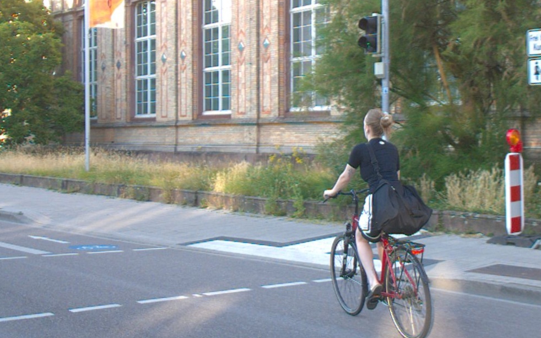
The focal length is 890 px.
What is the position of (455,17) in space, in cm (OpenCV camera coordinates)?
(316, -246, 1505)

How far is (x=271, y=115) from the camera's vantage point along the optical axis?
26.5m

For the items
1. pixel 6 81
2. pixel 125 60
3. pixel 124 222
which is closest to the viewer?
pixel 124 222

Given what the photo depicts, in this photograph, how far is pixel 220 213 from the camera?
17.2 m

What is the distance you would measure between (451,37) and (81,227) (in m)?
7.49

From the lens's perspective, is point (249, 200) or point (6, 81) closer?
point (249, 200)

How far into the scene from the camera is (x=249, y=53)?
89.3 ft

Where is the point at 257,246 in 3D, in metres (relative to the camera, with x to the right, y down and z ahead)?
(-0.19, 1.08, 12.97)

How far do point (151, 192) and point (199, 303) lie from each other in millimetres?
11921

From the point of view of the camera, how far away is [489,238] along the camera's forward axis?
12325 mm

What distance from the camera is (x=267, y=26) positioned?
1047 inches

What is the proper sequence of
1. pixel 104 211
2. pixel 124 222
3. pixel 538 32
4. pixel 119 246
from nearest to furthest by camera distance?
pixel 538 32 → pixel 119 246 → pixel 124 222 → pixel 104 211

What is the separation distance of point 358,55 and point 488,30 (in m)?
2.76

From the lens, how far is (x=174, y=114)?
102ft

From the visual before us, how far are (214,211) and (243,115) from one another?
10.4 m

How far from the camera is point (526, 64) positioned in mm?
13029

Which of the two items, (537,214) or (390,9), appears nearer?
(537,214)

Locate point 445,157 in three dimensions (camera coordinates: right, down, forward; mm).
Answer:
(2801, -175, 14115)

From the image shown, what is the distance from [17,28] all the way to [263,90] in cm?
1072

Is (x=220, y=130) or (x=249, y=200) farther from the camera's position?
(x=220, y=130)

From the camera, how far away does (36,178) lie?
26.2 metres

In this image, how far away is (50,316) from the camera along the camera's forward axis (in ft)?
26.1

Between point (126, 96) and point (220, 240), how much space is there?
21279 millimetres
